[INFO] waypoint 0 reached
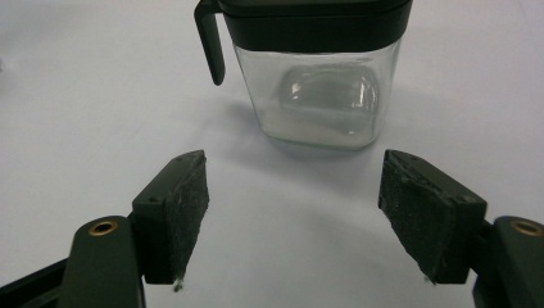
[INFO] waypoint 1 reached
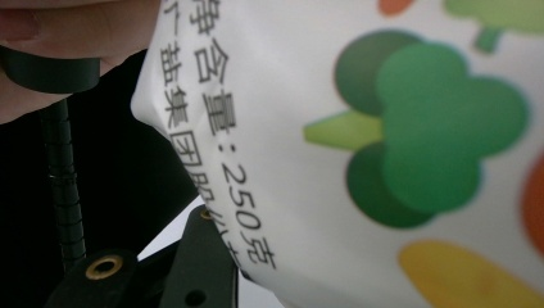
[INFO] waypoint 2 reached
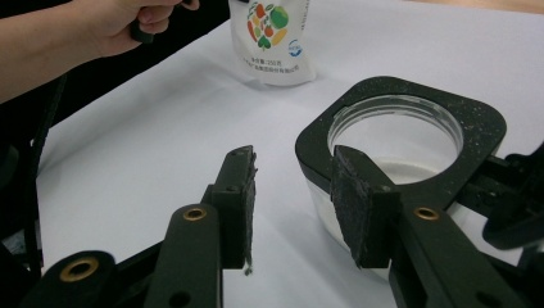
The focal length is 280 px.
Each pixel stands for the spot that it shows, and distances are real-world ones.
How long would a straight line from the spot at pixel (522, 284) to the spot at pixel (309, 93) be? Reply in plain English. The direct distance between the spot at pixel (522, 284) and the spot at pixel (309, 93) works out to 0.256 meters.
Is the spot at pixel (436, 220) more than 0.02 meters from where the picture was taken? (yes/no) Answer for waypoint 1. yes
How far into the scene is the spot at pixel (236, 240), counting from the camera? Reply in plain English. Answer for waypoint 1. The spot at pixel (236, 240) lies at roughly 0.071 meters from the camera.
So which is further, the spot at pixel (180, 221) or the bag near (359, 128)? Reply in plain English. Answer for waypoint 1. Of the spot at pixel (180, 221) and the bag near (359, 128), the one sitting further away is the spot at pixel (180, 221).
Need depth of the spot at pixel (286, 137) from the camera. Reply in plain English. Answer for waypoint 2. The z-distance from the camera to the spot at pixel (286, 137) is 0.263 meters.
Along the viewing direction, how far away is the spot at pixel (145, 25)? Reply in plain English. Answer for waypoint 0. The scene depth at the spot at pixel (145, 25) is 0.300 meters.
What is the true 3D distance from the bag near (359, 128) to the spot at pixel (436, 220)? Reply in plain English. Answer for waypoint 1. The distance from the bag near (359, 128) to the spot at pixel (436, 220) is 0.021 meters.
